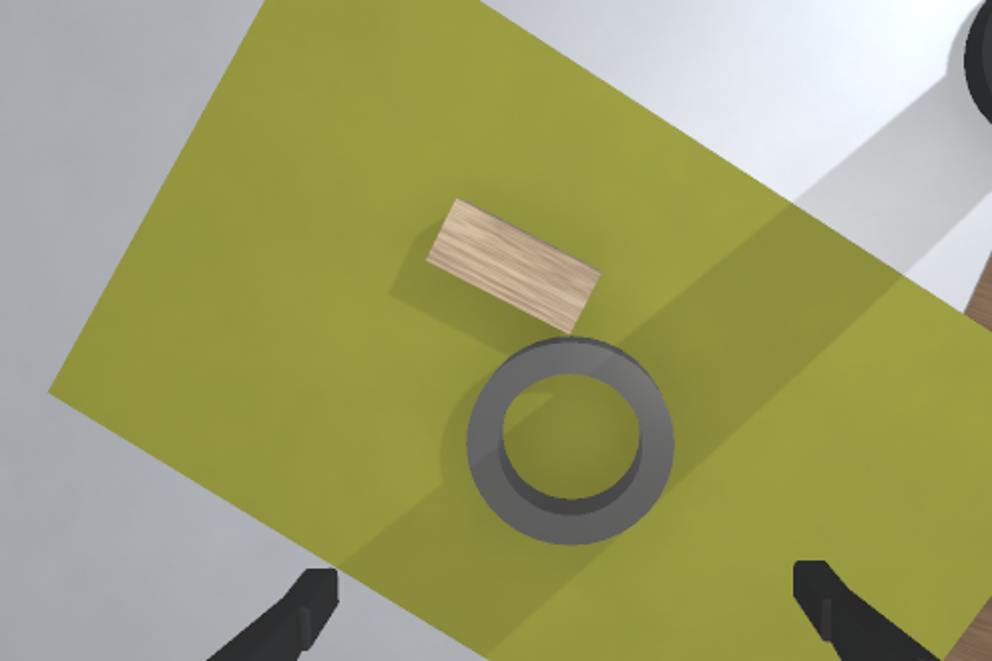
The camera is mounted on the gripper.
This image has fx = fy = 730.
Prompt: I need to know whether the block is less than 10 cm from the hand's fingertips. True or false?
Response: False

Prompt: Left or right of the gripper: the roll of tape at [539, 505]?
Response: Measured against the claw, the roll of tape lies left.

Prompt: Where does the spot at [848, 282] sit laterally compared with the fingertips in cm?
Response: To line the gripper up with the spot at [848, 282], it needs to move 15.3 cm to the right.

Prompt: How far are you from the spot at [565, 137]? Measure from the fingertips. I need it in cm.
Response: The separation between the fingertips and the spot at [565, 137] measures 28.6 cm.

Prompt: Is the spot at [434, 557] positioned to the left or right of the gripper in this frame?
Response: Compared with the jaws, the spot at [434, 557] is off to the left.

